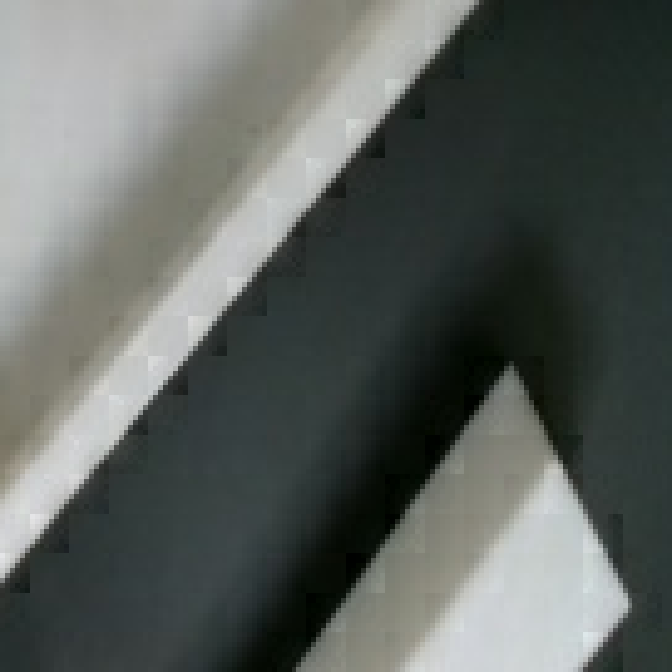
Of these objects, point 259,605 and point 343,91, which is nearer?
point 343,91

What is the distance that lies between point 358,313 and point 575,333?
0.141ft

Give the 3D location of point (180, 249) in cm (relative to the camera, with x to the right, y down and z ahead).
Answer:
(-3.0, -0.9, 14.9)

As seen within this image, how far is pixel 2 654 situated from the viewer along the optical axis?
16.2cm

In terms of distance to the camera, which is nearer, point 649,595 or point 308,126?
point 308,126

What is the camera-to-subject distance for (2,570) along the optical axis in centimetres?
13.0

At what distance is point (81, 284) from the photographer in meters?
0.149

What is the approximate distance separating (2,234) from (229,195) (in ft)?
0.146

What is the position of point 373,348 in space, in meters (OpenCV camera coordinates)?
(0.007, 0.001, 0.156)

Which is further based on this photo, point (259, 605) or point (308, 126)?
point (259, 605)

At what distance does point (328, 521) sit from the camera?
0.162 meters

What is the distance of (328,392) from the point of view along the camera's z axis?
6.18 inches

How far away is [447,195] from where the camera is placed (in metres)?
0.152

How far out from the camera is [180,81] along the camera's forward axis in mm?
144

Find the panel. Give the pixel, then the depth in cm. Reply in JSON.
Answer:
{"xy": [61, 91], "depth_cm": 14.3}

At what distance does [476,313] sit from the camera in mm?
157

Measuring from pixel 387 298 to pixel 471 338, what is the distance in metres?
0.017

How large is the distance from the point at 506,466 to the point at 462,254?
1.07 inches
